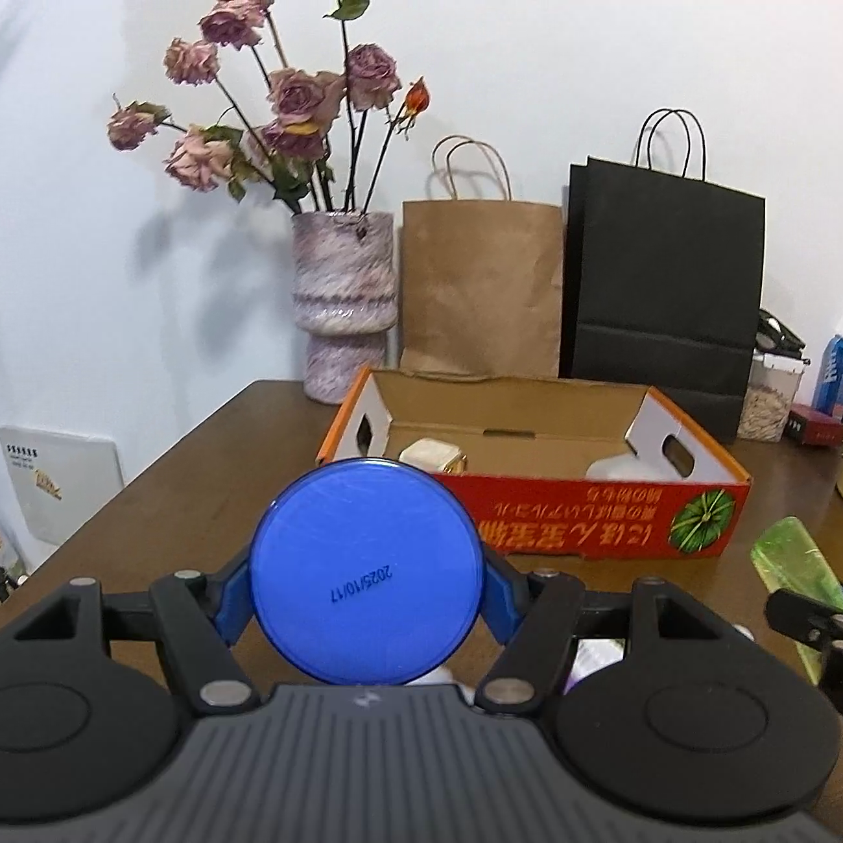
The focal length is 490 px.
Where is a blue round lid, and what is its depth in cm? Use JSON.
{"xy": [366, 560], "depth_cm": 12.2}
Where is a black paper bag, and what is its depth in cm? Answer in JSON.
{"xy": [664, 279], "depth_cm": 46.7}
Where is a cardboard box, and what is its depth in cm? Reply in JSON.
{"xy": [535, 440], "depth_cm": 51.5}
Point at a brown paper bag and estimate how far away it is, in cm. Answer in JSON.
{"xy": [481, 268], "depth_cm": 55.5}
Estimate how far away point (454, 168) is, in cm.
56.7
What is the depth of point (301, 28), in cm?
51.2
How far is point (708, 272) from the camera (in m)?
0.45
